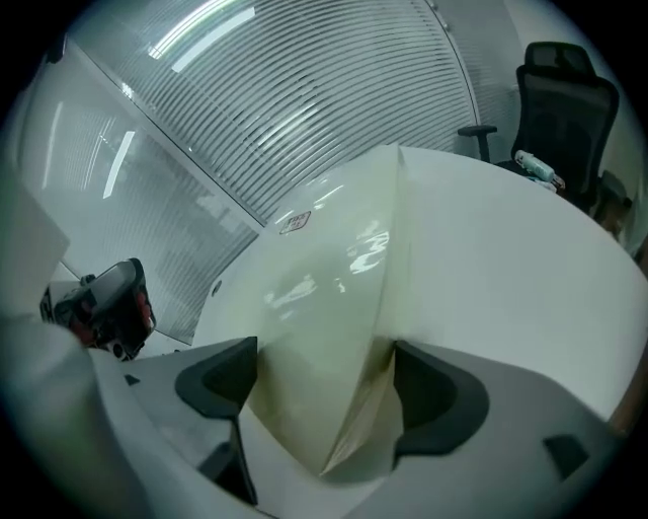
Prompt: Give me the range from the camera to point (x=314, y=138). Report lengths in cm.
Response: 37 centimetres.

Prompt: Judging from the image, how far is point (x=435, y=256) from point (x=208, y=157), in cm?
Response: 57 centimetres.

Prompt: Is it point (x=208, y=157) or point (x=218, y=244) that's farther from the camera?
Response: Point (x=218, y=244).

Prompt: At what distance from the camera does point (x=243, y=227) appear, in cm?
Response: 48 centimetres.

